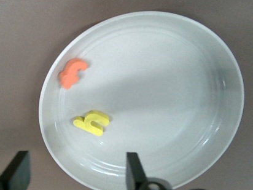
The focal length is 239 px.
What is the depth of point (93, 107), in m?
0.245
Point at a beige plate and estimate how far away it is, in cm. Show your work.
Pixel: (173, 87)
Edges: (39, 118), (243, 86)
Size in the image = √((243 − 39)² + (118 − 86)²) = 206 px
Actual size ≈ 19.7 cm
Distance = focal length × actual size ÷ size in the image = 239 × 19.7 ÷ 206 = 22.9 cm
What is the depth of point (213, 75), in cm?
23.2
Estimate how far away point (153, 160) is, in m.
0.268
